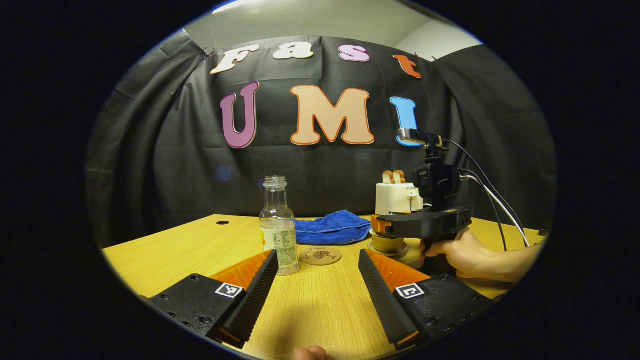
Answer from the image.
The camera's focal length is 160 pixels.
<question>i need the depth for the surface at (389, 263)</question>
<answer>About 11.0 centimetres from the camera.</answer>
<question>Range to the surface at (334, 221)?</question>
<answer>About 47.4 centimetres.</answer>
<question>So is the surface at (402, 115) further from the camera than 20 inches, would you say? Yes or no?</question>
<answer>yes</answer>
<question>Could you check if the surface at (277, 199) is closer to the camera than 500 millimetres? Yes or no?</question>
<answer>yes</answer>
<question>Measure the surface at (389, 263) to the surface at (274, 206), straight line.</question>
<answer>~18.8 centimetres</answer>
